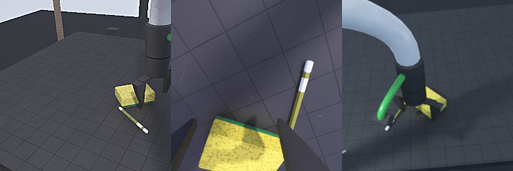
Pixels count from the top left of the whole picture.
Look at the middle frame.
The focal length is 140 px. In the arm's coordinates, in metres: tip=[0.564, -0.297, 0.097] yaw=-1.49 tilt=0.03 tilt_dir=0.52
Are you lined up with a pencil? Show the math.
Pencil: pixel (301, 92)
Where the gripper would land: (239, 102)
Gap right in the picture: about 0.072 m
Gap up in the picture: about 0.018 m
Picture right, in the arm's axes = (cos(yaw), sin(yaw)) = (cos(-1.49), sin(-1.49)) = (0.081, -0.997)
Picture up, in the arm's axes = (-sin(yaw), cos(yaw)) = (0.997, 0.081)
Move = gap right * picture right + gap up * picture up = 0.072 * (0.081, -0.997) + 0.018 * (0.997, 0.081) = (0.024, -0.070) m
New position = tip + move = (0.564, -0.297) + (0.024, -0.070) = (0.588, -0.367) m
Length of the move = sqrt(0.024^2 + (-0.070)^2) = 0.074 m
Lined up (within 0.02 m)? 0.074 >= 0.02, so no
